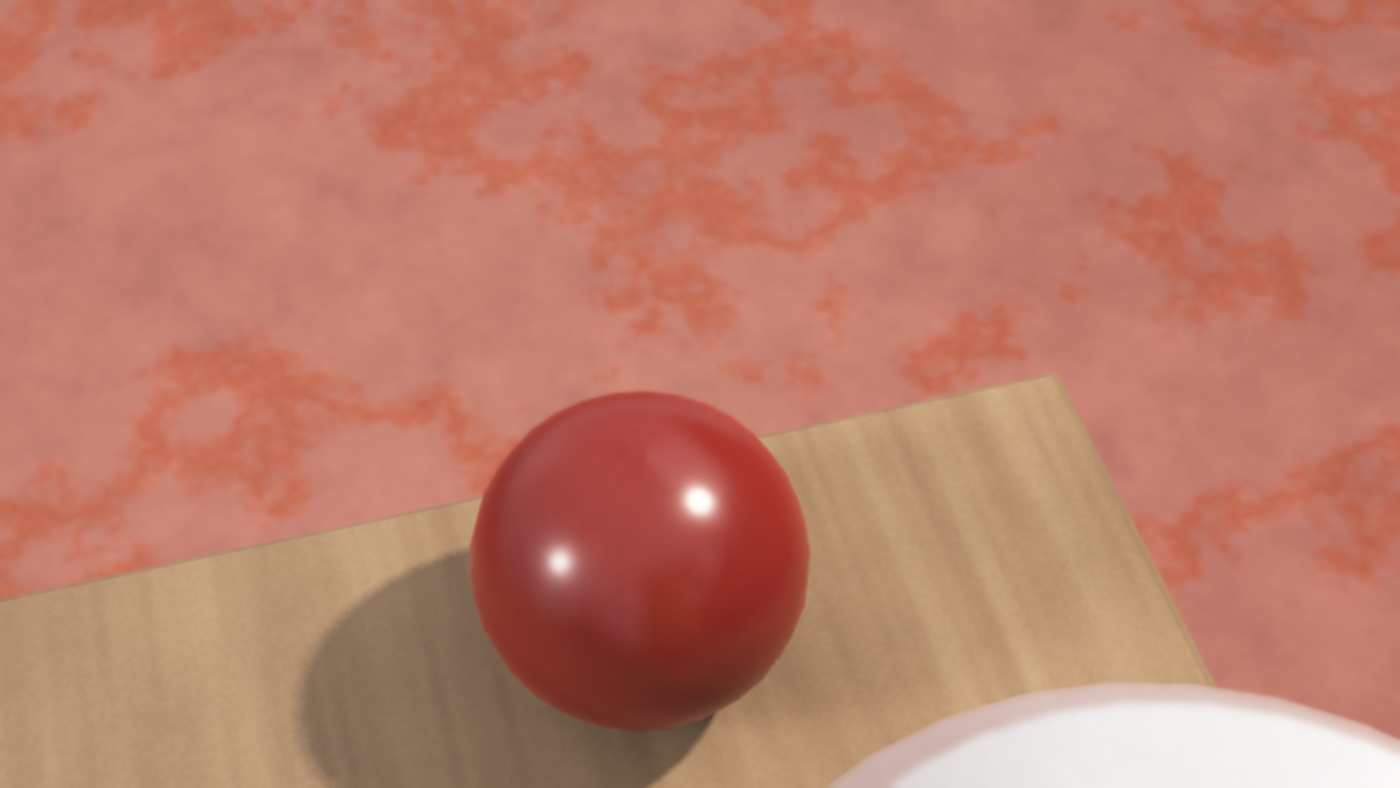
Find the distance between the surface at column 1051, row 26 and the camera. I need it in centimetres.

About 155.2 cm.

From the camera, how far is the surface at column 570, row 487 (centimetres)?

About 24.6 cm.

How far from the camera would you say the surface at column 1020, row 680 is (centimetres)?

About 27.7 cm.

